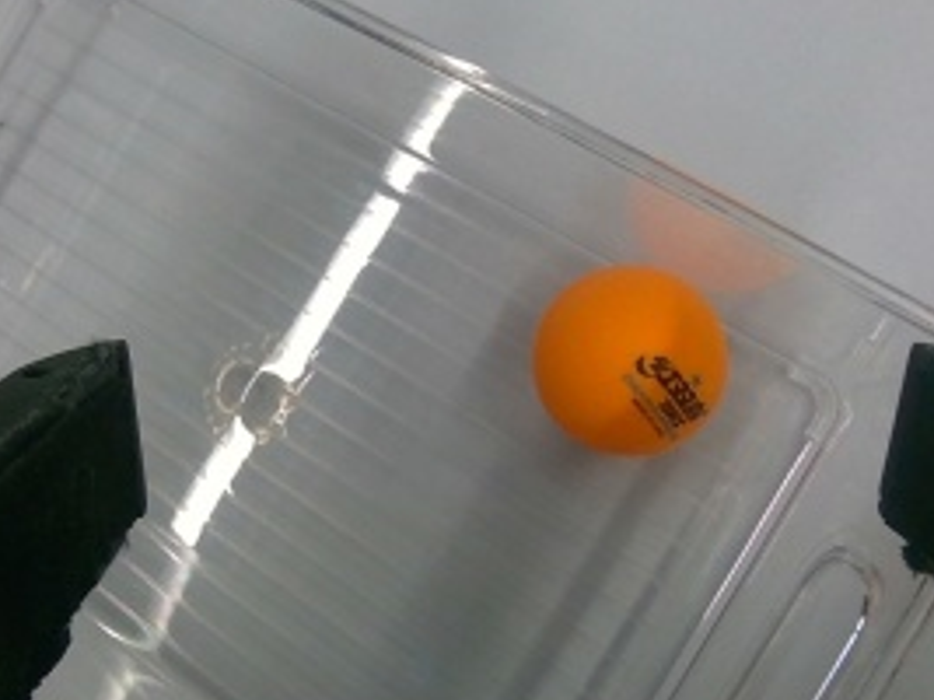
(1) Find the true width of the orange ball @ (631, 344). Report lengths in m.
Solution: 0.038 m
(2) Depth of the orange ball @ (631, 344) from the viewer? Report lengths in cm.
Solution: 14.9 cm
